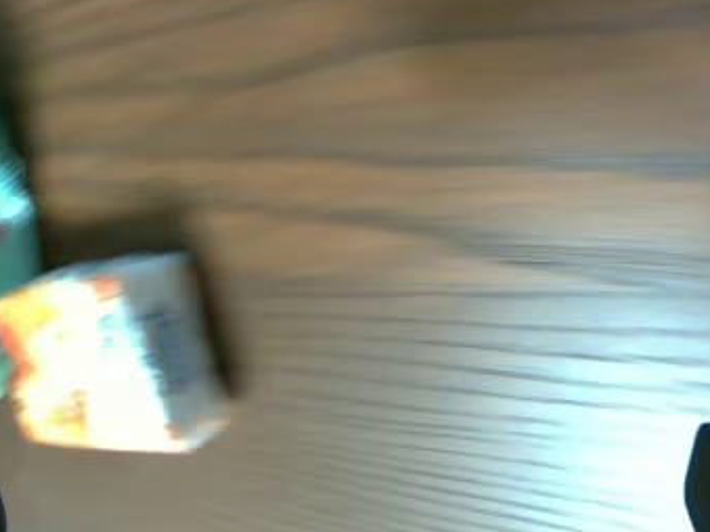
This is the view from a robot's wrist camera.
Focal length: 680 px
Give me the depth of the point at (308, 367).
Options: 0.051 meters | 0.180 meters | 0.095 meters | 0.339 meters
0.180 meters

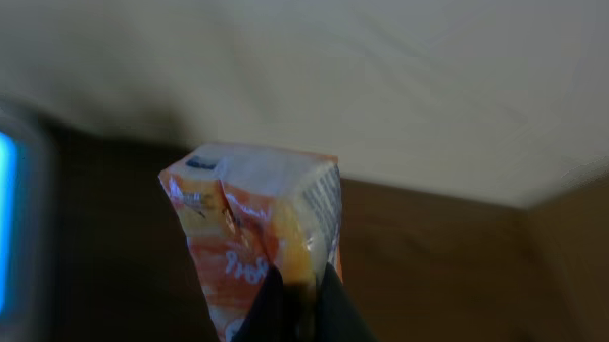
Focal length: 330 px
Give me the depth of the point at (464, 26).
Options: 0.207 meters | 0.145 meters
0.207 meters

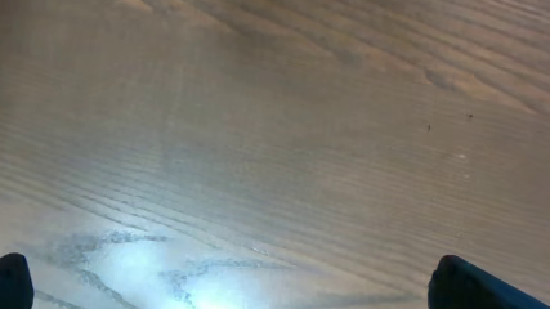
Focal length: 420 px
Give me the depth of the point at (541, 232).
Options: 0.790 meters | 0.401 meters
0.401 meters

